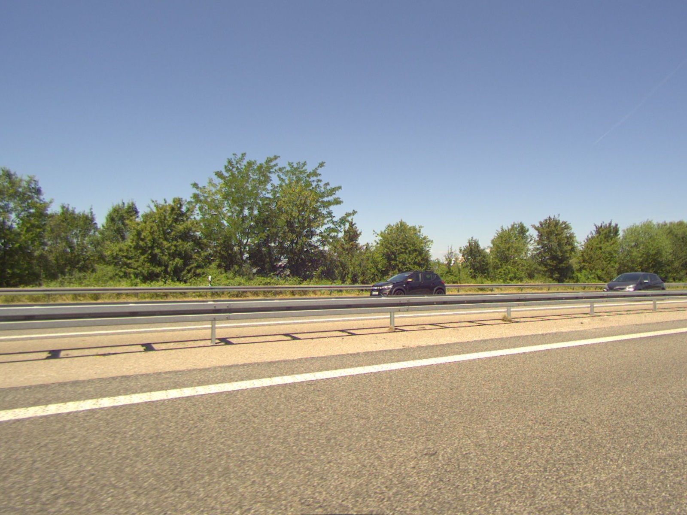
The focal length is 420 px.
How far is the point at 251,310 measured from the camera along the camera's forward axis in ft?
25.1

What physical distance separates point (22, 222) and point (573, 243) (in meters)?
50.7

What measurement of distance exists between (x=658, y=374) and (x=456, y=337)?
3315 millimetres

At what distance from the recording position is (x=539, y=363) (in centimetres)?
633

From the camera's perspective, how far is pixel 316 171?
3301cm

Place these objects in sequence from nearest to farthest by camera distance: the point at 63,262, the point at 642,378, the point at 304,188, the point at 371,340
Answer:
the point at 642,378 → the point at 371,340 → the point at 63,262 → the point at 304,188

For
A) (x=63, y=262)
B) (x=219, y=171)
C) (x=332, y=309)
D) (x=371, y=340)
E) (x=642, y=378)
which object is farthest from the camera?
(x=219, y=171)

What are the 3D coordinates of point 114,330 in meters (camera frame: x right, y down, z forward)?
(-4.75, 1.47, 8.82)

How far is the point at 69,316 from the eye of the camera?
6.25 m

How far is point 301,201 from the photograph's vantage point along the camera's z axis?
104ft

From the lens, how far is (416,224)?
40.2m

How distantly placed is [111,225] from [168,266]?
19.8 feet

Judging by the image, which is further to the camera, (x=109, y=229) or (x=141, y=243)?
(x=109, y=229)

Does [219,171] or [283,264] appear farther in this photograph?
[283,264]

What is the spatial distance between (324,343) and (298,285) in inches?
809

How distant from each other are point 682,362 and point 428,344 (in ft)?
12.9

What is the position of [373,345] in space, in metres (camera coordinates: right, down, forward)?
(0.53, 1.48, 7.42)

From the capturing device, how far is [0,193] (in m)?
24.5

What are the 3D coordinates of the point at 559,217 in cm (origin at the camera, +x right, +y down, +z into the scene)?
(2411, -430, 4698)

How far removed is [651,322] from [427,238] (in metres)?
29.2

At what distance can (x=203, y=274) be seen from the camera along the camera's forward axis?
28.8m

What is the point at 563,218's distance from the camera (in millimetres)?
46719

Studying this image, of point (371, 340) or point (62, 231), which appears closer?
point (371, 340)
